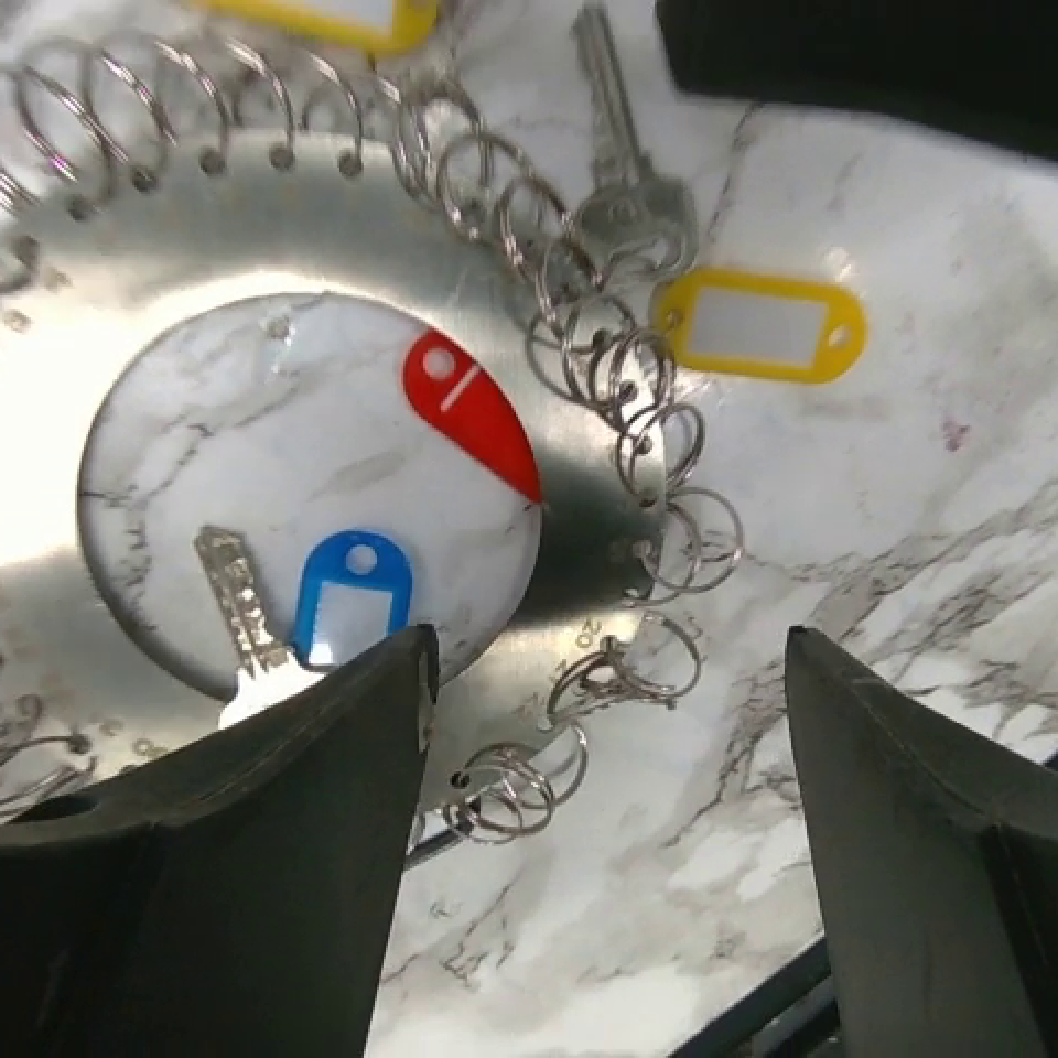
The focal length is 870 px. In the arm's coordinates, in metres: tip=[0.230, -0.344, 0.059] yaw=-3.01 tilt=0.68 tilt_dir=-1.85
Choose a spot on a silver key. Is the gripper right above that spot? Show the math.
Silver key: pixel (270, 673)
Spot straight below the gripper: (552, 572)
Offset right in the picture ≈ -0.060 m
Offset up in the picture ≈ -0.016 m
Picture right, in the arm's axes = (cos(yaw), sin(yaw)) = (cos(-3.01), sin(-3.01)) = (-0.991, -0.131)
Picture up, in the arm's axes = (-sin(yaw), cos(yaw)) = (0.131, -0.991)
Move = offset right × picture right + offset up × picture up = -0.060 × (-0.991, -0.131) + (-0.016) × (0.131, -0.991) = (0.057, 0.024) m
New position = tip + move = (0.230, -0.344) + (0.057, 0.024) = (0.287, -0.320) m
Distance to move = √(0.057² + 0.024²) = 0.062 m
Lined up (within 0.02 m)? 0.062 ≥ 0.02, so no
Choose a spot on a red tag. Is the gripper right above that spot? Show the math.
Red tag: pixel (450, 391)
Spot straight below the gripper: (552, 572)
Offset right in the picture ≈ -0.020 m
Offset up in the picture ≈ 0.041 m
Picture right, in the arm's axes = (cos(yaw), sin(yaw)) = (cos(-3.01), sin(-3.01)) = (-0.991, -0.131)
Picture up, in the arm's axes = (-sin(yaw), cos(yaw)) = (0.131, -0.991)
Move = offset right × picture right + offset up × picture up = -0.020 × (-0.991, -0.131) + 0.041 × (0.131, -0.991) = (0.025, -0.038) m
New position = tip + move = (0.230, -0.344) + (0.025, -0.038) = (0.255, -0.382) m
Distance to move = √(0.025² + (-0.038)²) = 0.045 m
Lined up (within 0.02 m)? 0.045 ≥ 0.02, so no
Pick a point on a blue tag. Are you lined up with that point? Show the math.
Blue tag: pixel (358, 560)
Spot straight below the gripper: (552, 572)
Offset right in the picture ≈ -0.041 m
Offset up in the picture ≈ 0.006 m
Picture right, in the arm's axes = (cos(yaw), sin(yaw)) = (cos(-3.01), sin(-3.01)) = (-0.991, -0.131)
Picture up, in the arm's axes = (-sin(yaw), cos(yaw)) = (0.131, -0.991)
Move = offset right × picture right + offset up × picture up = -0.041 × (-0.991, -0.131) + 0.006 × (0.131, -0.991) = (0.041, -0.001) m
New position = tip + move = (0.230, -0.344) + (0.041, -0.001) = (0.271, -0.345) m
Distance to move = √(0.041² + (-0.001)²) = 0.041 m
Lined up (within 0.02 m)? 0.041 ≥ 0.02, so no
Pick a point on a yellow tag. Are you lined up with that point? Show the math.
Yellow tag: pixel (730, 320)
Spot straight below the gripper: (552, 572)
Offset right in the picture ≈ 0.041 m
Offset up in the picture ≈ 0.054 m
Picture right, in the arm's axes = (cos(yaw), sin(yaw)) = (cos(-3.01), sin(-3.01)) = (-0.991, -0.131)
Picture up, in the arm's axes = (-sin(yaw), cos(yaw)) = (0.131, -0.991)
Move = offset right × picture right + offset up × picture up = 0.041 × (-0.991, -0.131) + 0.054 × (0.131, -0.991) = (-0.034, -0.059) m
New position = tip + move = (0.230, -0.344) + (-0.034, -0.059) = (0.196, -0.403) m
Distance to move = √((-0.034)² + (-0.059)²) = 0.068 m
Lined up (within 0.02 m)? 0.068 ≥ 0.02, so no
